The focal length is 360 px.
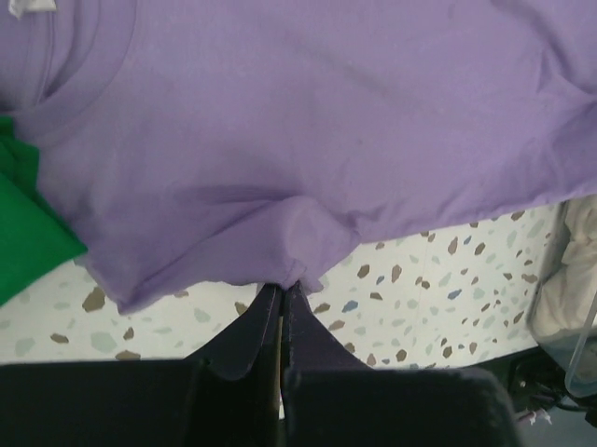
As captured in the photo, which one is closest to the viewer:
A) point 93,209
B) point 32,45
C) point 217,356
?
point 217,356

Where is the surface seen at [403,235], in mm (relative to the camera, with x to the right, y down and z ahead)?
(98, 9, 360)

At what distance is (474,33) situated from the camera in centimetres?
30.9

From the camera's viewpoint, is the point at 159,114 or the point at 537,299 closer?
the point at 159,114

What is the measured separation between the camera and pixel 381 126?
1.034 feet

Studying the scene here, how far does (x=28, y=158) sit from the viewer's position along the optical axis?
226 millimetres

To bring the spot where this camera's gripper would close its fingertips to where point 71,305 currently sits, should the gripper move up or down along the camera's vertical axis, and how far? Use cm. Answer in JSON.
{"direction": "down", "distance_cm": 4.0}

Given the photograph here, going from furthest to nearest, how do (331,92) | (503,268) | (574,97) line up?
(503,268), (574,97), (331,92)

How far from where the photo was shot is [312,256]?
32.4cm

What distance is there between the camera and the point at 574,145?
36.9 centimetres

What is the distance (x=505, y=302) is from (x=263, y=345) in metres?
0.468

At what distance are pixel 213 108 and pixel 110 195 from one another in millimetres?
98

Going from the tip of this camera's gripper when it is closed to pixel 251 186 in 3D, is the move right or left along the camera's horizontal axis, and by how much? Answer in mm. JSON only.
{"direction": "left", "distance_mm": 35}

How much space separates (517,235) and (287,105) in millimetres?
313

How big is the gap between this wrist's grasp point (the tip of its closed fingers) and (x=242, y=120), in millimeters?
170

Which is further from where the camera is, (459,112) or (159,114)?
(459,112)

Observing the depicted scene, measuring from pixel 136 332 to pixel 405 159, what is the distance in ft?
0.943

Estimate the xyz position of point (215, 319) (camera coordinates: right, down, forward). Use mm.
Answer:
(-83, 87, 339)

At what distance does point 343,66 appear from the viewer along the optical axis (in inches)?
11.21

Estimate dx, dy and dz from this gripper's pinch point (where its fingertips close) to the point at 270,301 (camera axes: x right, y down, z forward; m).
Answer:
(-0.003, -0.001, -0.034)

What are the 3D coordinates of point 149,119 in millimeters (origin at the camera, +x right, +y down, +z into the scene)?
(-110, -76, 257)

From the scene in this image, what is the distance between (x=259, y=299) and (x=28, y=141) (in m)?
0.218

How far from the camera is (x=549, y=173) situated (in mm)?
371

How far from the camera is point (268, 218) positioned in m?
0.298

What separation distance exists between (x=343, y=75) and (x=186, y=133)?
0.131m

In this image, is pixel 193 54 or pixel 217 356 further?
pixel 193 54

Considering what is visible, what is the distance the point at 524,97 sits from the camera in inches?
13.69
